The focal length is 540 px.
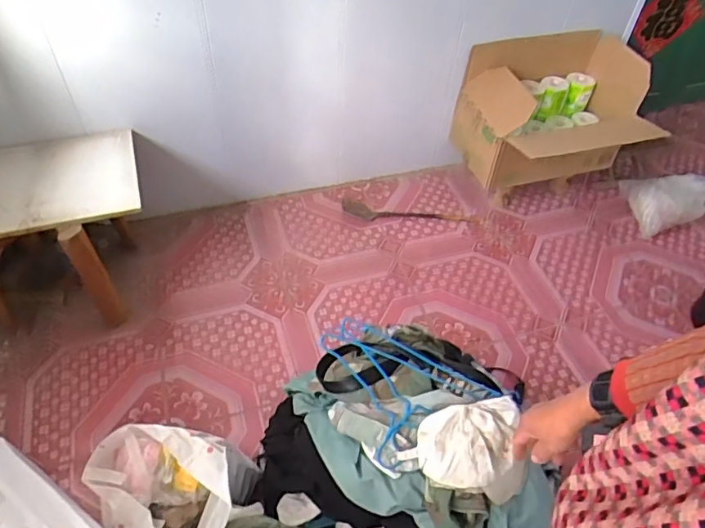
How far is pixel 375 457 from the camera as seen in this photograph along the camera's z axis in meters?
1.006

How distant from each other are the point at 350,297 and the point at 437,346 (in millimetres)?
532

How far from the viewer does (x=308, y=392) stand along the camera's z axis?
49.55 inches

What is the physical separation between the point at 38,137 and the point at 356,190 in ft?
3.426

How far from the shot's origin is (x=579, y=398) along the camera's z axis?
595mm

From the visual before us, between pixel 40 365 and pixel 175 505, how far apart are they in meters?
0.671

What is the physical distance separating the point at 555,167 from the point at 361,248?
694mm

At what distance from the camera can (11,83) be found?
4.657ft

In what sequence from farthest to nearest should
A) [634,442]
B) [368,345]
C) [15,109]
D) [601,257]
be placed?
[601,257] → [15,109] → [368,345] → [634,442]

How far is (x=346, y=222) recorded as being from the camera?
6.277 feet

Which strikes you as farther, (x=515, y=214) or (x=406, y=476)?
(x=515, y=214)

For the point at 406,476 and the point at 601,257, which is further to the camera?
the point at 601,257

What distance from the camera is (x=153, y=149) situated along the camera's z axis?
1.694m

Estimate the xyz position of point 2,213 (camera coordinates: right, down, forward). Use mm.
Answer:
(-903, -130, 1383)

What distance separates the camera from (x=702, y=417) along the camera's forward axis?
25.3 centimetres

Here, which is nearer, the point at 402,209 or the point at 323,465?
the point at 323,465

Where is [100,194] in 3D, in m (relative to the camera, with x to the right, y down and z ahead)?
(-0.684, -0.190, 1.453)

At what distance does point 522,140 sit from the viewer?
5.368ft

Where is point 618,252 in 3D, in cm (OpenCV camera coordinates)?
(93.2, -4.2, 187.5)

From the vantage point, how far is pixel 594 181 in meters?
2.081

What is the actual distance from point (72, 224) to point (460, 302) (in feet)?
3.737

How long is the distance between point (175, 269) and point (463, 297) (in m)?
0.938

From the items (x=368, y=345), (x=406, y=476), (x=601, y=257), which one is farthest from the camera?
(x=601, y=257)
